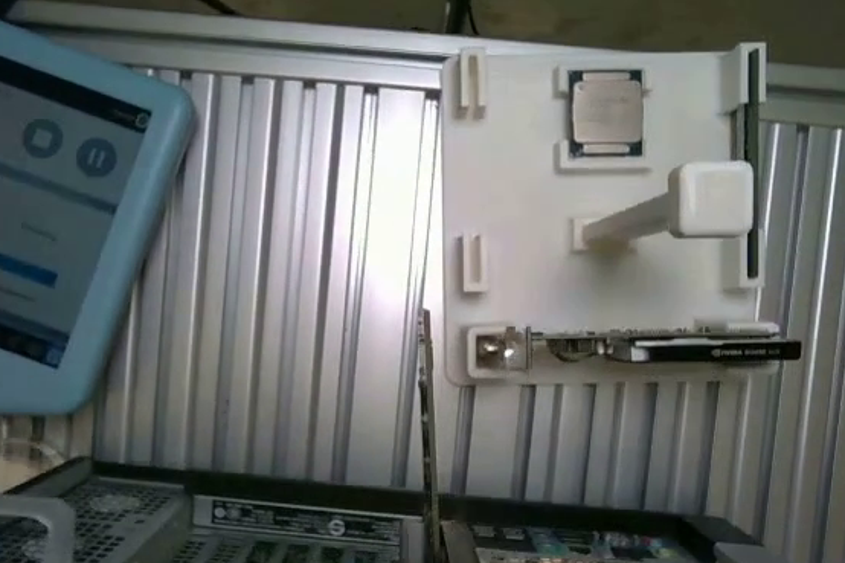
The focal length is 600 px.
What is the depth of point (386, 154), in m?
0.386
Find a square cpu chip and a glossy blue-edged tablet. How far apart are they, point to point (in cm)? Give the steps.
Square cpu chip: at (604, 96), depth ≈ 36.3 cm
Glossy blue-edged tablet: at (46, 150), depth ≈ 35.6 cm
Offset across the image ≈ 33.8 cm
Depth offset = 36.3 - 35.6 = 0.7 cm
Total distance = √(offset across the image² + depth offset²) = √(33.8² + 0.7²) = 33.8 cm
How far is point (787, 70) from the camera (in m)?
0.381
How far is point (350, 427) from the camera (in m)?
0.387
